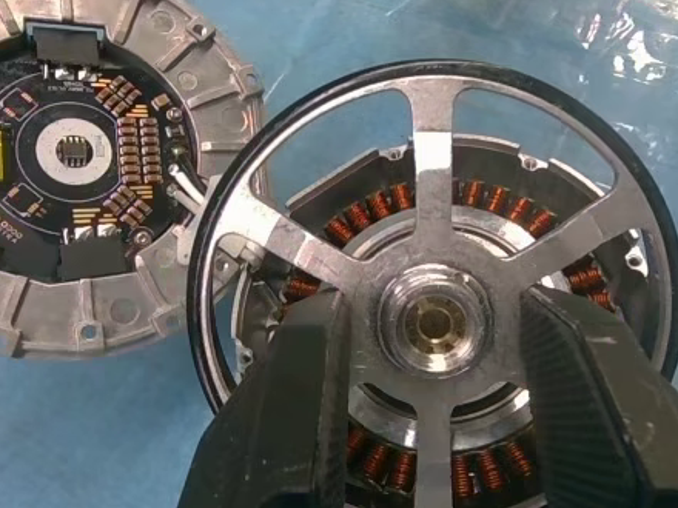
Q: The spot at pixel column 364, row 180 and the spot at pixel column 190, row 133: which one is nearer to the camera?
[A] the spot at pixel column 364, row 180
[B] the spot at pixel column 190, row 133
A: A
Q: Estimate the camera's range to the spoked rotor at column 435, row 320.
[A] 392 millimeters
[B] 97 millimeters
[C] 195 millimeters
[D] 789 millimeters
A: B
Q: distance camera the spot at pixel column 245, row 73
[A] 153 millimeters
[B] 39 millimeters
[C] 62 millimeters
[D] 97 millimeters
A: A
Q: Camera-to-spot at pixel column 496, row 405 range?
[A] 60 millimeters
[B] 18 millimeters
[C] 108 millimeters
[D] 33 millimeters
A: C
Q: does the spot at pixel column 419, row 247 sit closer to the lens than the spot at pixel column 73, row 313 does
[A] No
[B] Yes
A: B
Q: Distance between the spot at pixel column 245, row 73 and the spoked rotor at column 435, row 320 please
[A] 63 millimeters
[B] 89 millimeters
A: B
